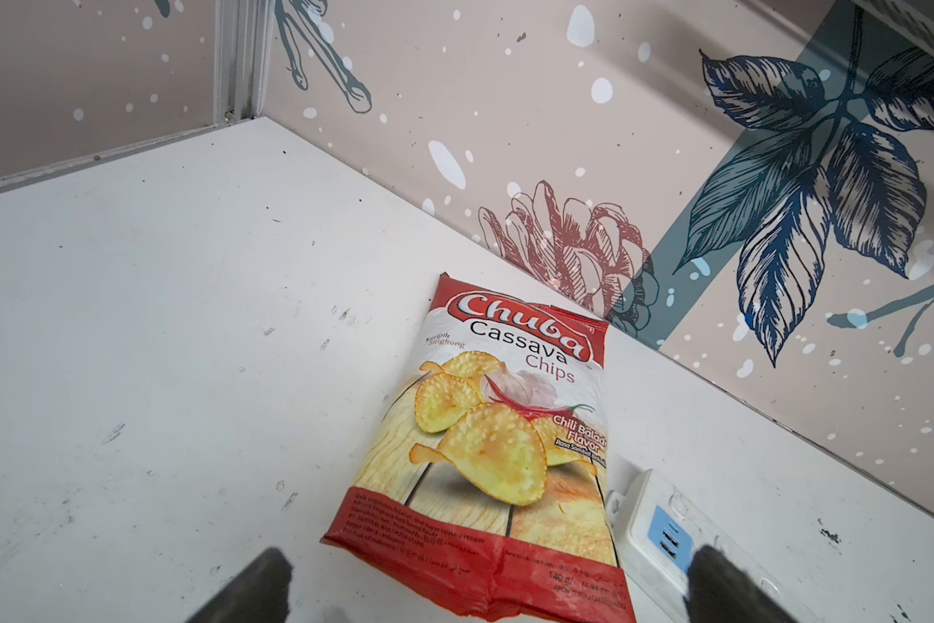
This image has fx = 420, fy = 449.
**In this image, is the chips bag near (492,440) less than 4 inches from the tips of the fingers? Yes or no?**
no

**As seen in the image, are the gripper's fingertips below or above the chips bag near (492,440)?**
below

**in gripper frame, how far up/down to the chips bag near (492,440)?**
down by 3.8 inches

